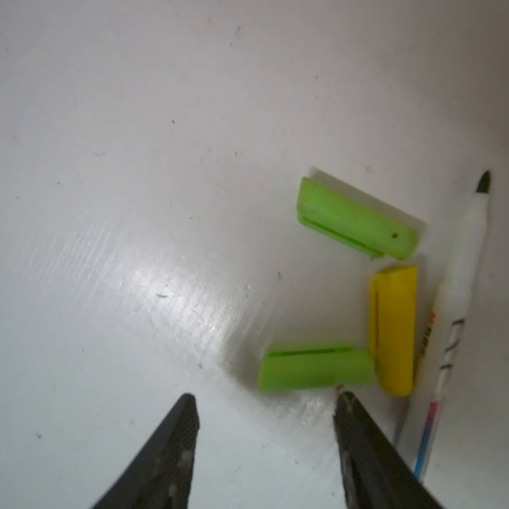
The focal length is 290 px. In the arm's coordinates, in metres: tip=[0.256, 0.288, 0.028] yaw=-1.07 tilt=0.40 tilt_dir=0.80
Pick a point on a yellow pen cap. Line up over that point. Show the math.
Yellow pen cap: at (393, 289)
Where the gripper would land: (267, 390)
Error right in the picture ≈ 0.043 m
Error up in the picture ≈ 0.037 m
Picture right, in the arm's axes = (cos(yaw), sin(yaw)) = (cos(-1.07), sin(-1.07)) = (0.480, -0.877)
Picture up, in the arm's axes = (-sin(yaw), cos(yaw)) = (0.877, 0.480)
Move = error right × picture right + error up × picture up = 0.043 × (0.480, -0.877) + 0.037 × (0.877, 0.480) = (0.053, -0.020) m
Goal = tip + move = (0.256, 0.288) + (0.053, -0.020) = (0.309, 0.268) m
Length of the move = √(0.053² + (-0.020)²) = 0.057 m
Already lined up (within 0.02 m)? 0.057 ≥ 0.02, so no
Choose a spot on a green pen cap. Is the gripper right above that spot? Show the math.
Green pen cap: at (328, 213)
Where the gripper would land: (267, 390)
Error right in the picture ≈ 0.021 m
Error up in the picture ≈ 0.061 m
Picture right, in the arm's axes = (cos(yaw), sin(yaw)) = (cos(-1.07), sin(-1.07)) = (0.480, -0.877)
Picture up, in the arm's axes = (-sin(yaw), cos(yaw)) = (0.877, 0.480)
Move = error right × picture right + error up × picture up = 0.021 × (0.480, -0.877) + 0.061 × (0.877, 0.480) = (0.064, 0.011) m
Goal = tip + move = (0.256, 0.288) + (0.064, 0.011) = (0.320, 0.299) m
Length of the move = √(0.064² + 0.011²) = 0.065 m
Lined up (within 0.02 m)? 0.065 ≥ 0.02, so no
